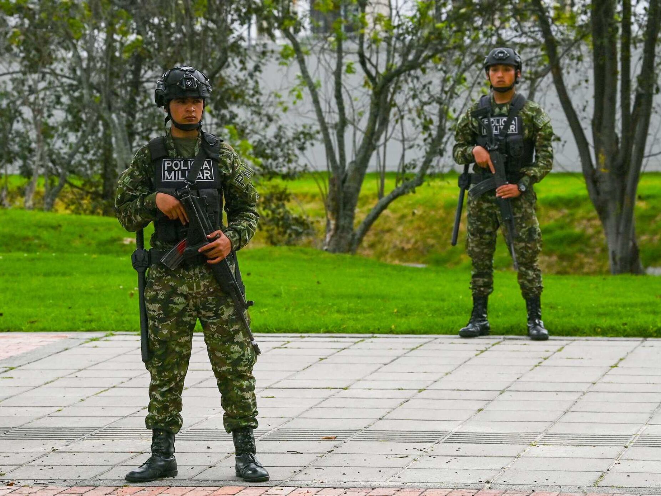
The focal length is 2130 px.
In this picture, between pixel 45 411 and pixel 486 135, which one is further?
pixel 486 135

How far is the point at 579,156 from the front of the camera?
34669 mm

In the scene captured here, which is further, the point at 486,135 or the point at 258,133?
the point at 258,133

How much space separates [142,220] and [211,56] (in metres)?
28.9

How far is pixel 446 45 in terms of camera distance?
34.4 meters

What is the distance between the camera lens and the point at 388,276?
2870 centimetres

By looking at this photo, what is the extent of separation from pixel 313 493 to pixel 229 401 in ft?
2.85

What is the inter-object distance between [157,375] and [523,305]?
12.2 m

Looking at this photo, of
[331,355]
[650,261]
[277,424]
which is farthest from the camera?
[650,261]

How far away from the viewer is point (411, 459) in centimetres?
1043

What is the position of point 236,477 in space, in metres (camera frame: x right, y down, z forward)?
(-0.44, 1.06, 9.86)

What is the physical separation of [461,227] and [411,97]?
1137cm

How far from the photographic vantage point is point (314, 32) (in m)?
38.2

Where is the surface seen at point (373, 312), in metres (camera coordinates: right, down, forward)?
(0.44, 0.65, 21.61)

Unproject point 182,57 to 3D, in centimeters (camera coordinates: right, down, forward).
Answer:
(-263, -339, 3789)

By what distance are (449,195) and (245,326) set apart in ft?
135

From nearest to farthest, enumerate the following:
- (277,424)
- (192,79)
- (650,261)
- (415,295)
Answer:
(192,79)
(277,424)
(415,295)
(650,261)

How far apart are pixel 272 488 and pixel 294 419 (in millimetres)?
2789

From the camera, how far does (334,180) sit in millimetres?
38886

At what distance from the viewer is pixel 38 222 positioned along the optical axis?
36356mm

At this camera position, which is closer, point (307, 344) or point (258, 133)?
point (307, 344)

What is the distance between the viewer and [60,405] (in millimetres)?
13313

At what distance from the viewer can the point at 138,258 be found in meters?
9.94
